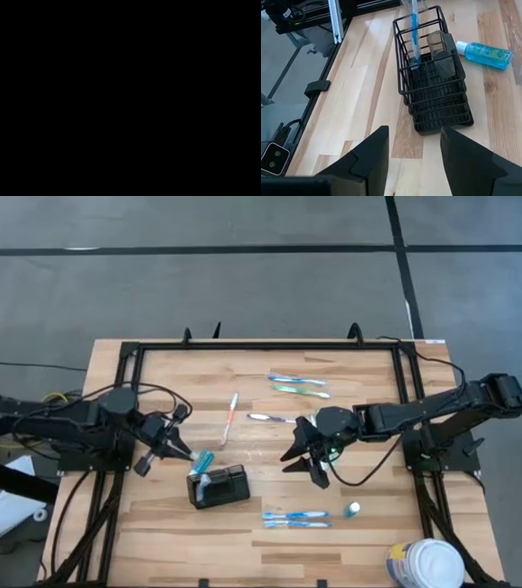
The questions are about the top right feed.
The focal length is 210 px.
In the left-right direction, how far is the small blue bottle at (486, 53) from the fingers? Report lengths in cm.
13 cm right
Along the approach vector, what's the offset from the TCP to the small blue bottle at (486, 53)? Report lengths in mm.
Roughly 239 mm
